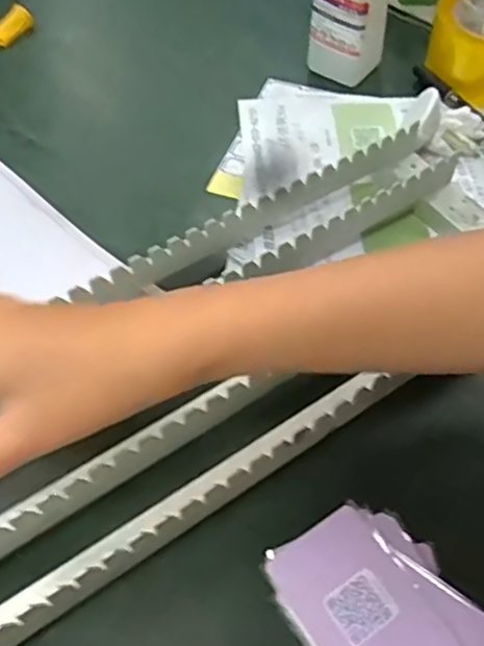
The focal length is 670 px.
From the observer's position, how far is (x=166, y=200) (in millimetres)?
524

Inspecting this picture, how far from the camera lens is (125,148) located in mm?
555

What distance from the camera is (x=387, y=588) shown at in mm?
320

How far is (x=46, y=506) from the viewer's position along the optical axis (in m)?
0.337

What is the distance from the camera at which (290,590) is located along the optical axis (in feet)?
1.057

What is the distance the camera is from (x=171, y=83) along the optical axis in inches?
23.68

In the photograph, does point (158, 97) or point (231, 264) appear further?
point (158, 97)

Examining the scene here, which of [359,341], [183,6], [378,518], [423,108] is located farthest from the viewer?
[183,6]

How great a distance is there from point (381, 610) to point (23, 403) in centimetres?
19.0

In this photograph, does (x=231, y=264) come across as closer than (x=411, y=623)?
No

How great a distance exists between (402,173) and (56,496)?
335 mm

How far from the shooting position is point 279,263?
1.409 feet

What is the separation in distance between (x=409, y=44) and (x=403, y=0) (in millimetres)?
51

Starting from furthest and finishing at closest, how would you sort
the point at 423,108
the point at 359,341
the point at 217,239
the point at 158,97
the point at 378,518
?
the point at 158,97 > the point at 423,108 > the point at 217,239 > the point at 378,518 > the point at 359,341

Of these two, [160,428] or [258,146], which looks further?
[258,146]

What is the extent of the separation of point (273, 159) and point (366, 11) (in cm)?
14.1

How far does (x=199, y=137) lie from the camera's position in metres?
0.557

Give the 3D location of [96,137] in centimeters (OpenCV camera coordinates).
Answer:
(-11.9, -15.3, 55.8)

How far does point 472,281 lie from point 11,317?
0.668 feet

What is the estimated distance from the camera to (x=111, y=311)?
0.969 ft

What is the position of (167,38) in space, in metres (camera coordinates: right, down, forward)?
(-0.072, -0.275, 0.650)

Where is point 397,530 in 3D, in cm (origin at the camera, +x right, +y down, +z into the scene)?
(8.1, 10.8, 34.2)

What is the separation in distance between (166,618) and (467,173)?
0.387 m
